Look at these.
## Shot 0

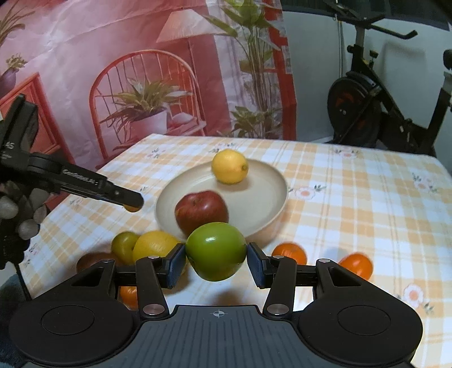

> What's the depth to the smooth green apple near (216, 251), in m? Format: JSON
{"estimate_m": 0.128}
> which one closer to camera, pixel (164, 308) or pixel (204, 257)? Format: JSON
{"estimate": "pixel (164, 308)"}
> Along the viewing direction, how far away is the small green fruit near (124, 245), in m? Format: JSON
{"estimate_m": 0.233}
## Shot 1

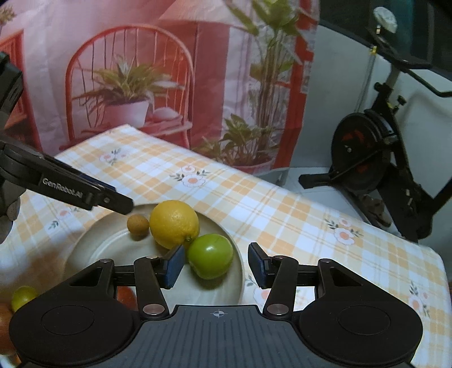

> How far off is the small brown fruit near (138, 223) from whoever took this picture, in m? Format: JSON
{"estimate_m": 0.247}
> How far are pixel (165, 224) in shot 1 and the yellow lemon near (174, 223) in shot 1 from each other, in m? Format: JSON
{"estimate_m": 0.010}
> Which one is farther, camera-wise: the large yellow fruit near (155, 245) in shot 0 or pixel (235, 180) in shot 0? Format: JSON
{"estimate": "pixel (235, 180) in shot 0"}
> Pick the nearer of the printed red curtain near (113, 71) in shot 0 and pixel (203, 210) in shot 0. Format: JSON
{"estimate": "pixel (203, 210) in shot 0"}
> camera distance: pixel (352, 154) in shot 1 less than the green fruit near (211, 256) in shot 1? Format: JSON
{"estimate": false}
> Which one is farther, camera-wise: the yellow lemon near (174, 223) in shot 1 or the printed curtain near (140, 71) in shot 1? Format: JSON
{"estimate": "printed curtain"}
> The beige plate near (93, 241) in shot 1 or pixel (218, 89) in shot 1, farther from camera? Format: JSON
{"estimate": "pixel (218, 89) in shot 1"}
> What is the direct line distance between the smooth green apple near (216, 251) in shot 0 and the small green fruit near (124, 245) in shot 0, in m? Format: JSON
{"estimate_m": 0.154}
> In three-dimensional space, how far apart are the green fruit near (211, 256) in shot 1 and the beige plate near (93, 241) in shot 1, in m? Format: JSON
{"estimate_m": 0.150}
